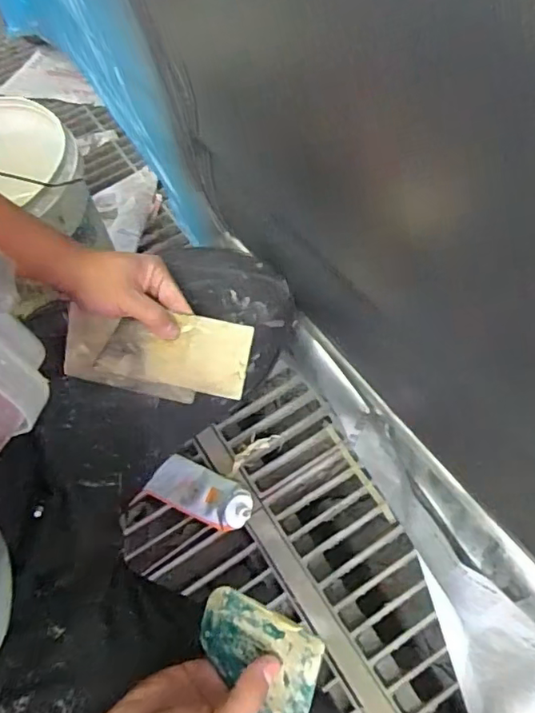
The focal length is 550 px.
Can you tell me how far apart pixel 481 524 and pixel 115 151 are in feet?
3.781

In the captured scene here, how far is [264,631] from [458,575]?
304 millimetres

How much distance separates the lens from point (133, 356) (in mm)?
538

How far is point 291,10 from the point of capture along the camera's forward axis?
601 mm

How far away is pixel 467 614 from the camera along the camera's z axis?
65.7 centimetres

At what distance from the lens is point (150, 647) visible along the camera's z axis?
454mm

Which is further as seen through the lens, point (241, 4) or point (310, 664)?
point (241, 4)

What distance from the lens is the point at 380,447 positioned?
677mm

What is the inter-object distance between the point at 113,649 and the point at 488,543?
0.359m

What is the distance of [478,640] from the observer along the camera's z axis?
2.233 ft

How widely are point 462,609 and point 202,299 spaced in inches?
18.63

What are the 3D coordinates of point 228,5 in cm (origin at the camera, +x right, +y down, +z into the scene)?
(-4.4, -39.7, 62.7)

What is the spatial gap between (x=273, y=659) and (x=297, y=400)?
59.6cm

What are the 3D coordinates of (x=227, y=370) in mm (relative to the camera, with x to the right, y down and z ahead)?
(-39, 14, 543)

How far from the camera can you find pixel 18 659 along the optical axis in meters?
0.426

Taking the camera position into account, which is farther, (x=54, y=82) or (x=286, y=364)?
(x=54, y=82)

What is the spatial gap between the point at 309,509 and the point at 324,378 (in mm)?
255

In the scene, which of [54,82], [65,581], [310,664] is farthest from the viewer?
[54,82]

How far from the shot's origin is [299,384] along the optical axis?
96.8 centimetres

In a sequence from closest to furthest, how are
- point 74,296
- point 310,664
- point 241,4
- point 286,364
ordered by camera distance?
point 310,664, point 74,296, point 241,4, point 286,364

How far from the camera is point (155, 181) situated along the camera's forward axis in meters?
1.210

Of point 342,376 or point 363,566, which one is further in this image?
point 363,566

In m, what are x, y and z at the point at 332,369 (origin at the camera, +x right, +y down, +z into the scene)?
(0.080, 0.016, 0.687)
